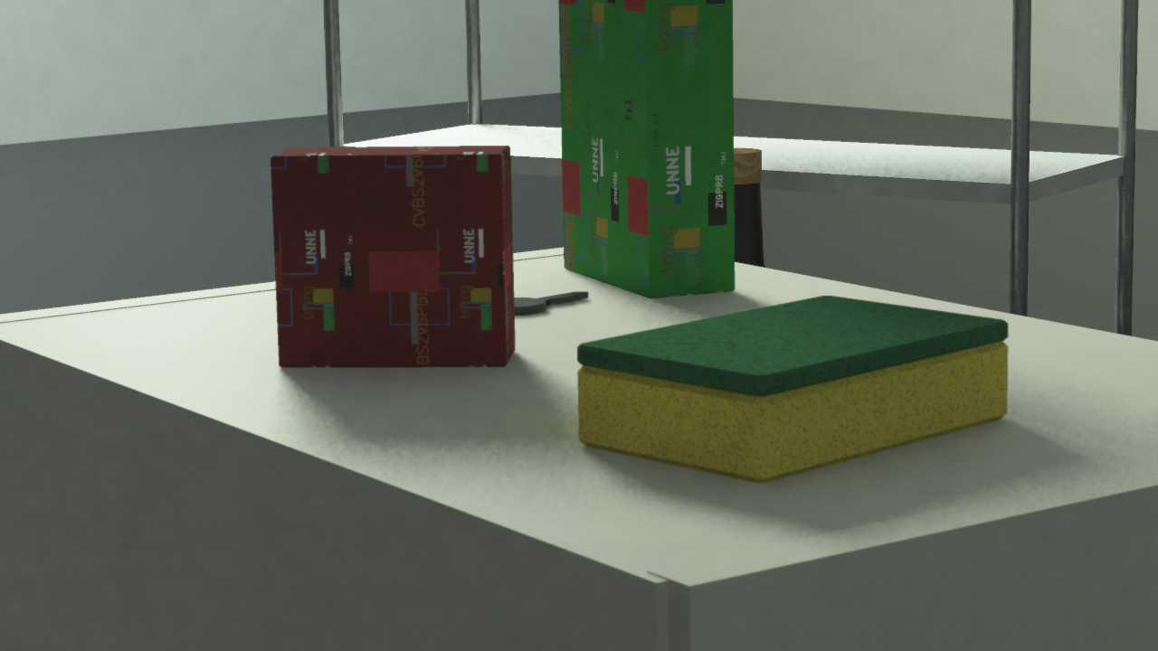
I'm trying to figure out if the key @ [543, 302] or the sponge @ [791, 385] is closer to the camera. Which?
the sponge
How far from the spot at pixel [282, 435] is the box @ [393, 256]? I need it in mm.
approximately 114 mm
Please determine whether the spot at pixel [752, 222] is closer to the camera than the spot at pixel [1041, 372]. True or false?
false
